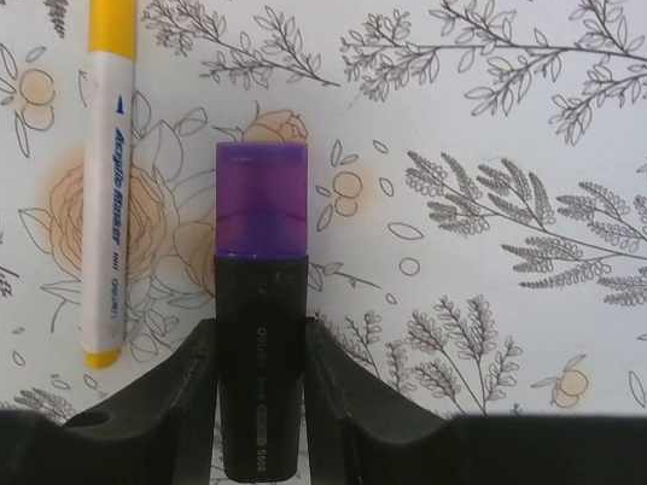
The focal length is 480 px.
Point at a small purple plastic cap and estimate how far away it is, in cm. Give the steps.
Location: (260, 174)
Edge pixels: (261, 142), (261, 258)
Span in the image = 258 - 142 = 116 px
Real span ≈ 3.1 cm
Depth = focal length * real span / span in the image = 480 * 3.1 / 116 = 12.8 cm
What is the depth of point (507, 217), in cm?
14.6
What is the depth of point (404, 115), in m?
0.14
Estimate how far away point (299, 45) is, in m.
0.14
